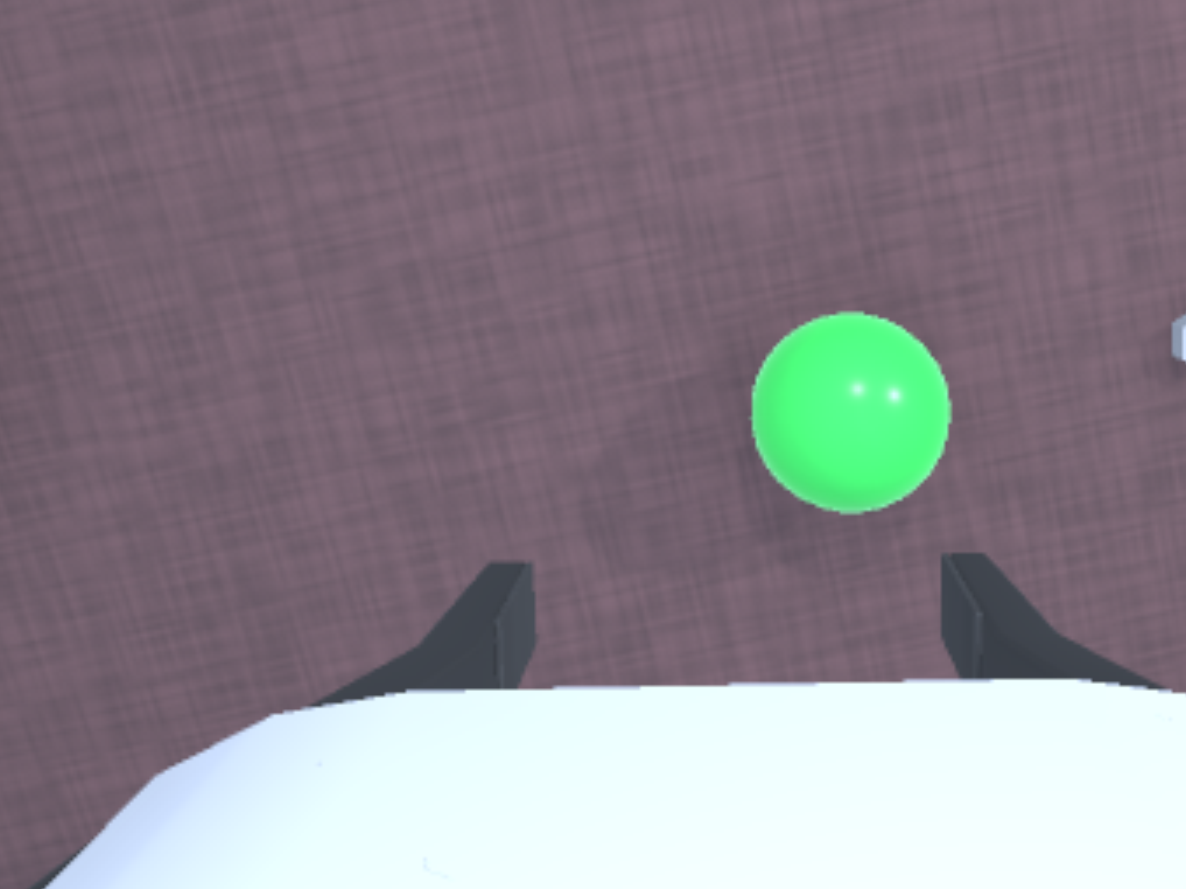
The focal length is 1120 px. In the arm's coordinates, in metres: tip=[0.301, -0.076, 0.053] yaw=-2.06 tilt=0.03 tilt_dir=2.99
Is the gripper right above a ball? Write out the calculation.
Ball: pixel (851, 411)
Going straight down, the gripper lands at: (729, 387)
Gap right in the image ≈ 0.024 m
Gap up in the image ≈ 0.004 m
Image right, in the arm's axes = (cos(yaw), sin(yaw)) = (cos(-2.06), sin(-2.06)) = (-0.470, -0.883)
Image up, in the arm's axes = (-sin(yaw), cos(yaw)) = (0.883, -0.470)
Move = gap right × image right + gap up × image up = 0.024 × (-0.470, -0.883) + 0.004 × (0.883, -0.470) = (-0.008, -0.023) m
Goal = tip + move = (0.301, -0.076) + (-0.008, -0.023) = (0.293, -0.099) m
Distance to move = √((-0.008)² + (-0.023)²) = 0.024 m
Lined up (within 0.02 m)? 0.024 ≥ 0.02, so no
